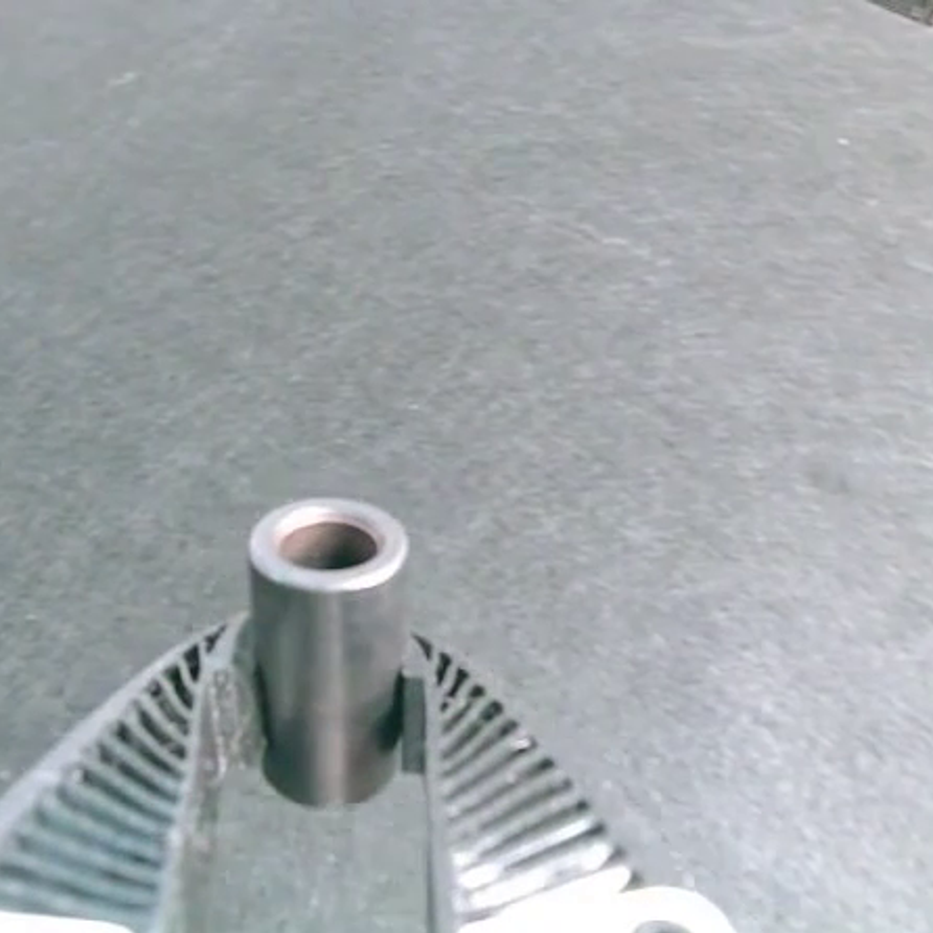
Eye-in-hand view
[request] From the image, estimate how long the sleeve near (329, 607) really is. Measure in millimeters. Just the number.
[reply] 42
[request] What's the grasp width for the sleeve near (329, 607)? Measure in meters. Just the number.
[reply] 0.020
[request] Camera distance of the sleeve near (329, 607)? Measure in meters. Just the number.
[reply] 0.113
